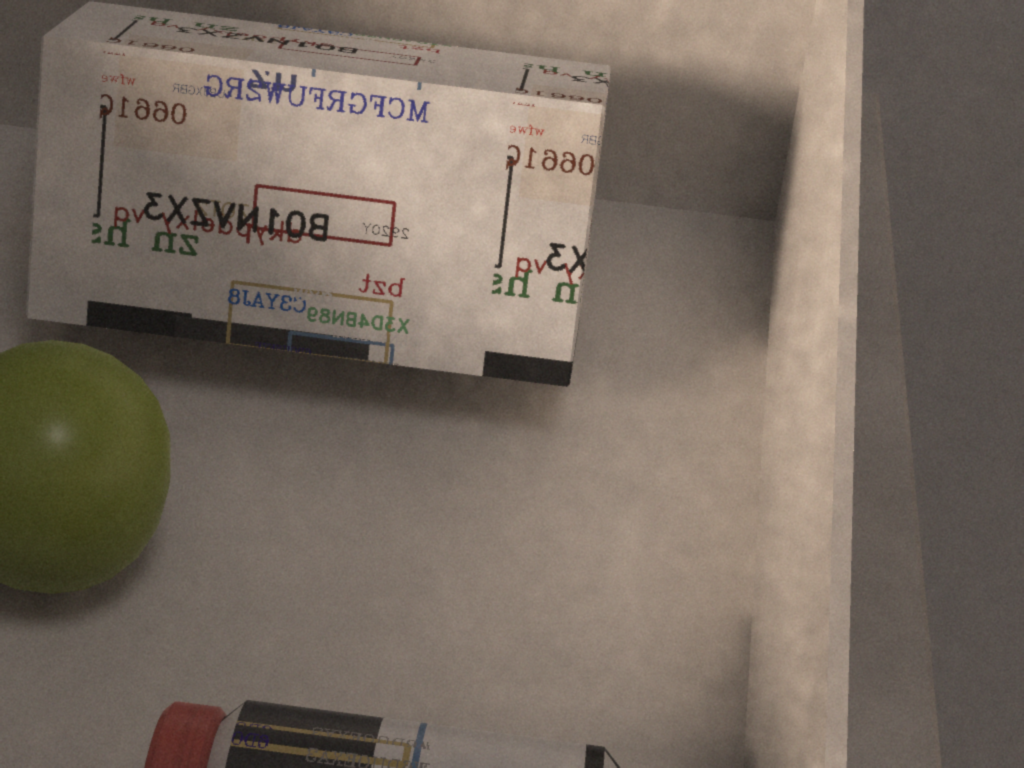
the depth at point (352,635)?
That's 0.753 meters.
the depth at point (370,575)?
That's 0.770 meters.
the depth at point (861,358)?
That's 0.855 meters.
